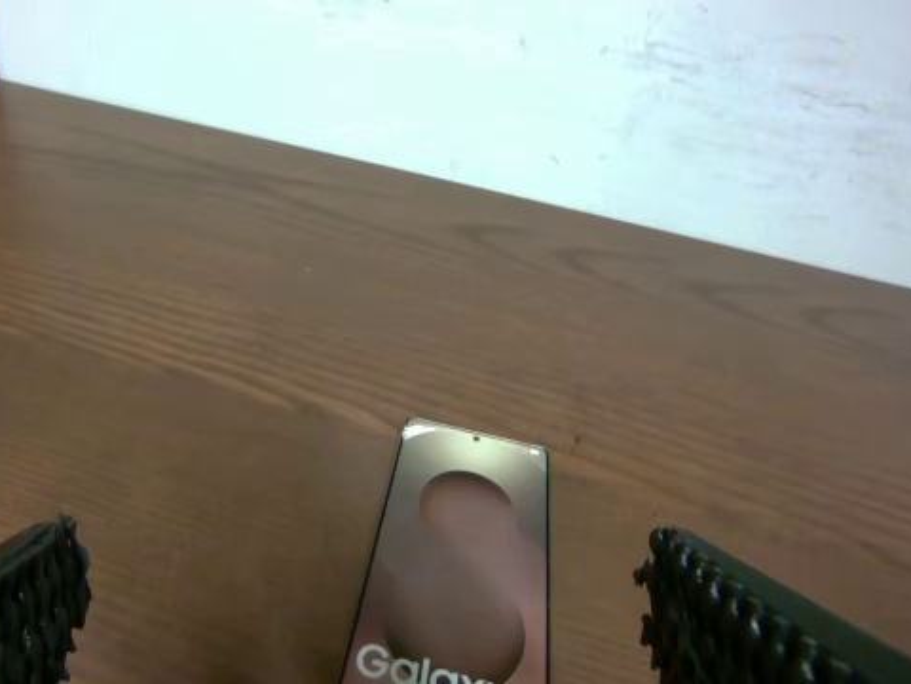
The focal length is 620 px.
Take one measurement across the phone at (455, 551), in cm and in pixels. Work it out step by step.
Physical span ≈ 7.8 cm
Opposite edges: (372, 551), (547, 551)
Apparent span = 547 - 372 = 175 px
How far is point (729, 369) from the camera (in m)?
0.425
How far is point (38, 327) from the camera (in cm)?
35.5
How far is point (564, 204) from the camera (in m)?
0.599
